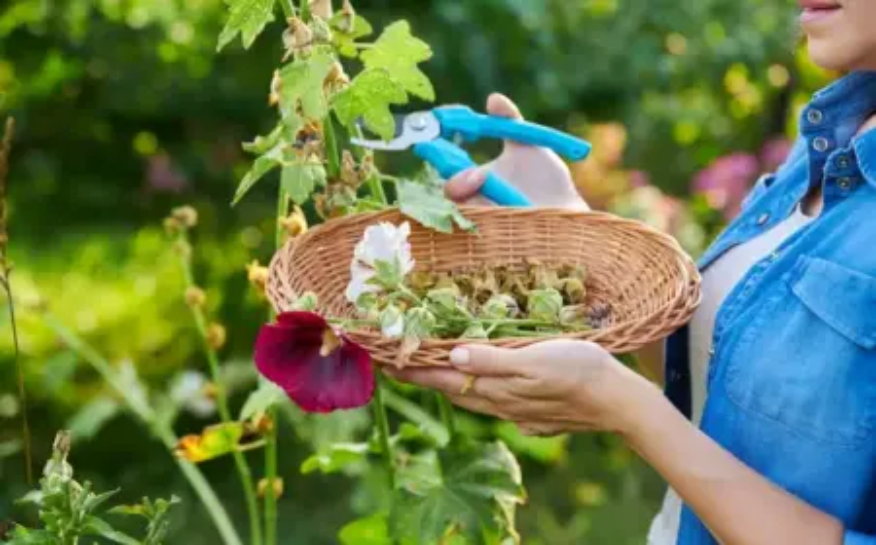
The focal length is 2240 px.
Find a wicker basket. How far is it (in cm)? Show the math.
Position in the image: (509, 238)
Endpoints: (271, 265), (699, 277)
Size in the image = √((699 − 271)² + (277 − 265)²) = 428 px
True size ≈ 30.6 cm
Depth = focal length × true size / size in the image = 2240 × 30.6 / 428 = 160.1 cm
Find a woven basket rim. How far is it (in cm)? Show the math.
Position in the image: (374, 337)
Endpoints: (273, 267), (697, 279)
Size in the image = √((697 − 273)² + (279 − 267)²) = 424 px
True size ≈ 28.3 cm
Depth = focal length × true size / size in the image = 2240 × 28.3 / 424 = 149.5 cm
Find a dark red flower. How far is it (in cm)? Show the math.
Position in the image: (314, 363)
Endpoints: (259, 331), (370, 398)
Size in the image = √((370 − 259)² + (398 − 331)²) = 130 px
True size ≈ 8.3 cm
Depth = focal length × true size / size in the image = 2240 × 8.3 / 130 = 143.0 cm
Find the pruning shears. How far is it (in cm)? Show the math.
Position in the image: (472, 129)
Endpoints: (351, 139), (586, 154)
Size in the image = √((586 − 351)² + (154 − 139)²) = 235 px
True size ≈ 18.0 cm
Depth = focal length × true size / size in the image = 2240 × 18.0 / 235 = 171.6 cm
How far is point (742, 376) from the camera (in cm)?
148.2
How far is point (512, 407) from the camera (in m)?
1.443
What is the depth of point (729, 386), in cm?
149.7
